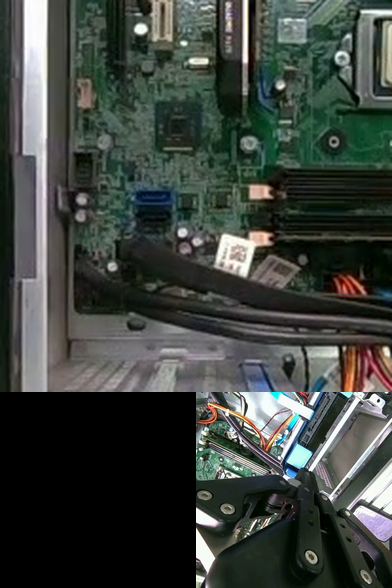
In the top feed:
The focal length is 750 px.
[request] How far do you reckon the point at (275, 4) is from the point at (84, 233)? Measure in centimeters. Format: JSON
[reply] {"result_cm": 13.7}
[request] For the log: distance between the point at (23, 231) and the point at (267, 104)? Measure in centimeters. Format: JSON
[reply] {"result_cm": 17.9}
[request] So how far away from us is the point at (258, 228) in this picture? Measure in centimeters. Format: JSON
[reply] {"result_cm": 33.5}
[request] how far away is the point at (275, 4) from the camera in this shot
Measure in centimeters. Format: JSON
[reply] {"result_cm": 35.2}
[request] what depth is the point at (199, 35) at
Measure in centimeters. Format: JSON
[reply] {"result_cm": 34.9}
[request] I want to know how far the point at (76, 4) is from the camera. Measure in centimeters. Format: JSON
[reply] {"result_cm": 35.5}
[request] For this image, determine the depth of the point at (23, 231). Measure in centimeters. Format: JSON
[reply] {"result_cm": 19.3}
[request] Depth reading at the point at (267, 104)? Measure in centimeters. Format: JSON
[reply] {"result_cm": 34.6}
